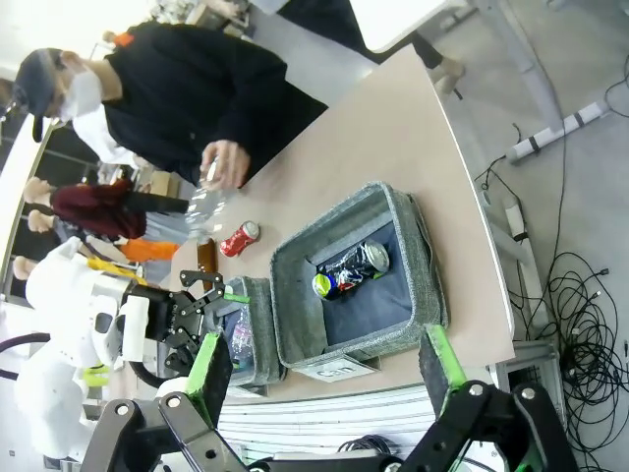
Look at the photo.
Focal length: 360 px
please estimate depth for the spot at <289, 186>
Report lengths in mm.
819 mm
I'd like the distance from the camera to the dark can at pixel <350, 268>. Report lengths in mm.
549 mm
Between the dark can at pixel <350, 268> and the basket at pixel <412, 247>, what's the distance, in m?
0.129 m
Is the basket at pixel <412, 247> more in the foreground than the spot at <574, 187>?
Yes
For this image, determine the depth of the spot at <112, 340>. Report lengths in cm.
39.2 cm
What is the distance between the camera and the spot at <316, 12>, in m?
1.167 m
